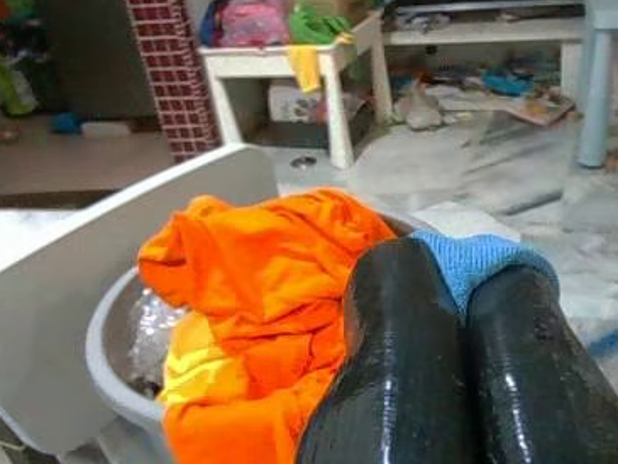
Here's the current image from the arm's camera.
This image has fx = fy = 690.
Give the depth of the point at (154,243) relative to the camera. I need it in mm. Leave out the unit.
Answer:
576
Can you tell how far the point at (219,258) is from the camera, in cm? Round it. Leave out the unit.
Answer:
55
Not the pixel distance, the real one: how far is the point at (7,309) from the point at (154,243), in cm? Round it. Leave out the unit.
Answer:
14
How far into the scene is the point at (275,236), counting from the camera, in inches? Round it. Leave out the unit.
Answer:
22
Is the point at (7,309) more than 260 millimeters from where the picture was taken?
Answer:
yes
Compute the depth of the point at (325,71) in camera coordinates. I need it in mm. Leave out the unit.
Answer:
2012
